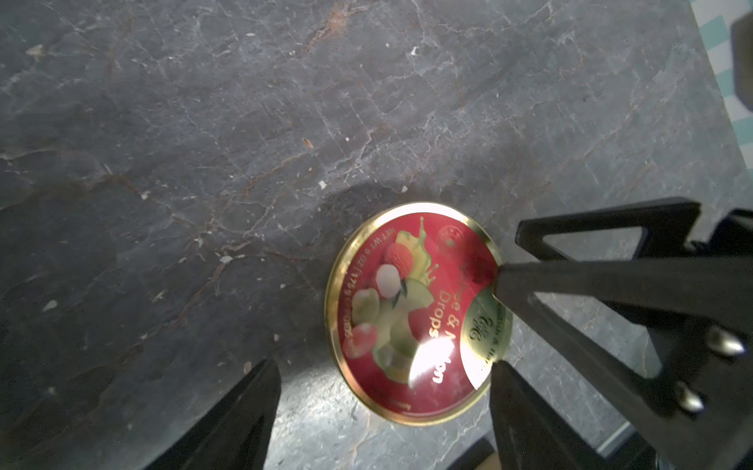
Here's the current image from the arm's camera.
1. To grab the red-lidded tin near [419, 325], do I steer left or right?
Right!
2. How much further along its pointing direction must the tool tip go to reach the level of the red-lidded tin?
Around 0.031 meters to go.
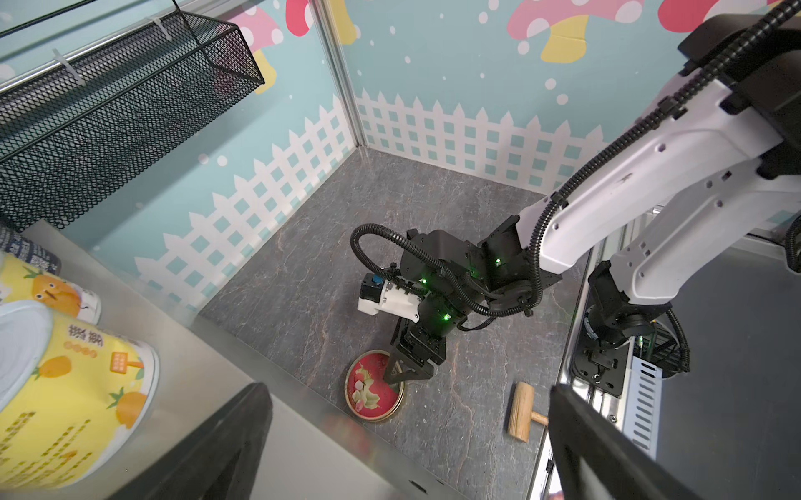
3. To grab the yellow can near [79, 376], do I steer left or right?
Left!
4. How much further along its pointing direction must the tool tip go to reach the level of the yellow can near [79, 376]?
Around 0.037 meters to go.
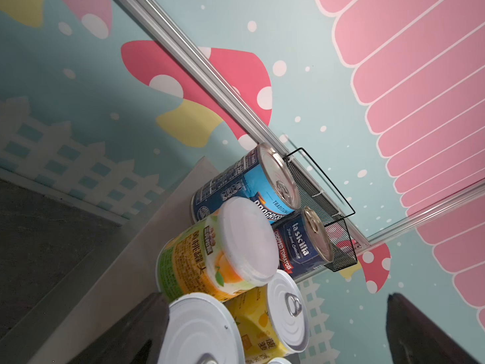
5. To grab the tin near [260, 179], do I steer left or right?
Left!
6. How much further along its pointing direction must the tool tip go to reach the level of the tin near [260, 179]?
Around 0.144 meters to go.
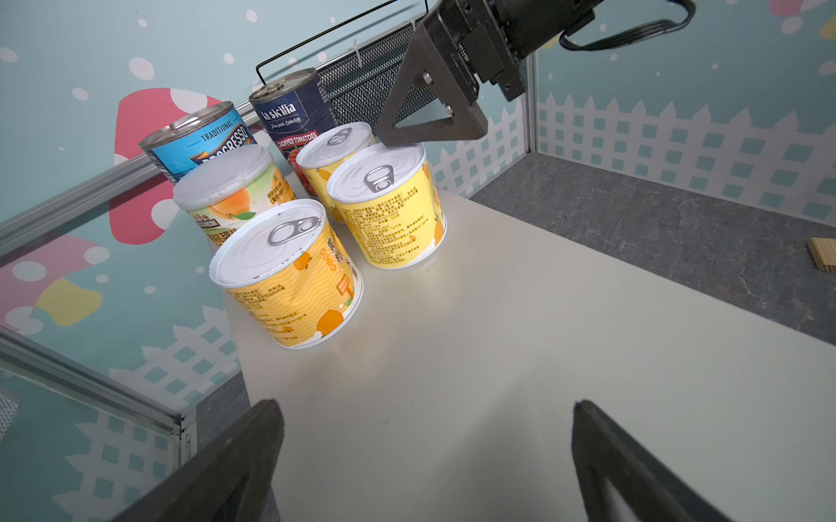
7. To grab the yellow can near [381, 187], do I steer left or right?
Left!
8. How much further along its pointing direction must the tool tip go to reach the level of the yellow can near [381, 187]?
Around 0.127 meters to go.
